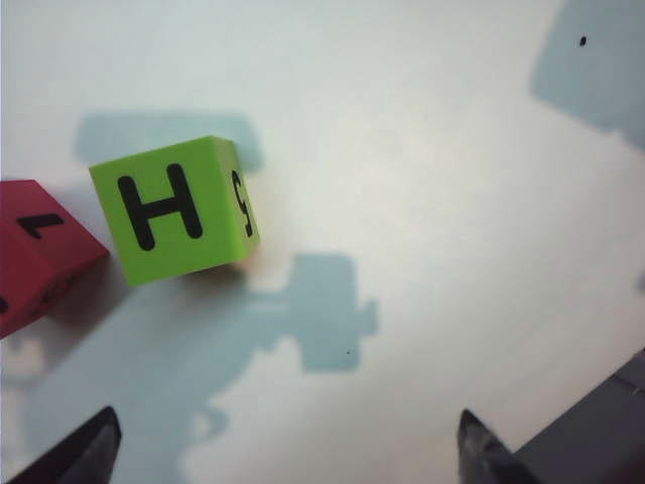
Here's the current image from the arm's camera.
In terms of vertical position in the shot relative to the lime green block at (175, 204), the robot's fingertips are further down.
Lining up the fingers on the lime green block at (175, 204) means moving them 5.4 cm to the left and 0.4 cm up.
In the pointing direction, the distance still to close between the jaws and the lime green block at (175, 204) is 10.3 cm.
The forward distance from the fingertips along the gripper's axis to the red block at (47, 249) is 10.3 cm.
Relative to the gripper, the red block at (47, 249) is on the left.
